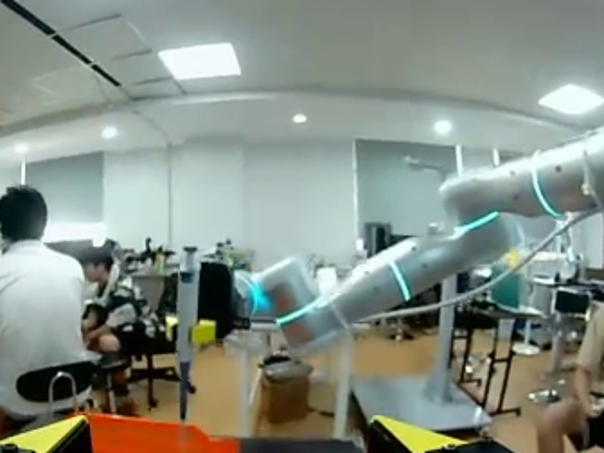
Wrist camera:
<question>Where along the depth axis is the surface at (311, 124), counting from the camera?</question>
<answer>Approx. 476.3 centimetres</answer>
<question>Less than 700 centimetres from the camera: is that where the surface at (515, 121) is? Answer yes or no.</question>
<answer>Yes</answer>
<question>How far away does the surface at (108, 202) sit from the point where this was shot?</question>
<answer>Approx. 516.4 centimetres</answer>
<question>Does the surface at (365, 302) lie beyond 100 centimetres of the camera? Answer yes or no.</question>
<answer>No</answer>
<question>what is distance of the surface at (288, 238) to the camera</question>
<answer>Approx. 532.9 centimetres</answer>
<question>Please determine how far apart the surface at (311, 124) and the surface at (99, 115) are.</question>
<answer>Approx. 254.2 centimetres</answer>
